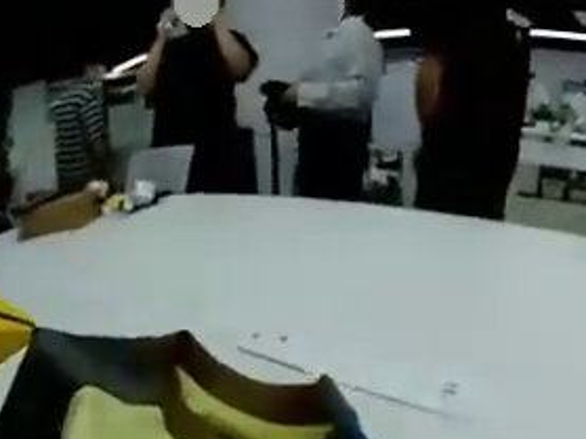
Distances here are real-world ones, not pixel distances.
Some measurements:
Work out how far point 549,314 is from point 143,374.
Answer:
460 mm
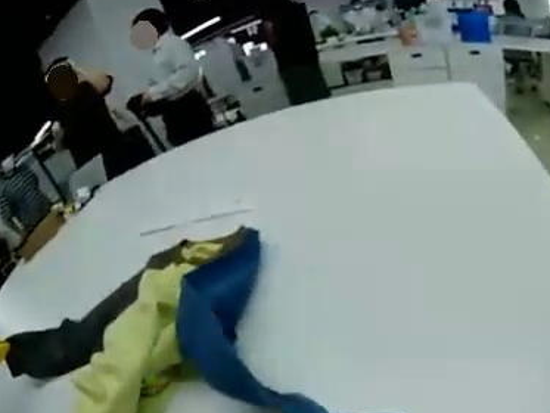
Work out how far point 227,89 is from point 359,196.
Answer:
2357 mm
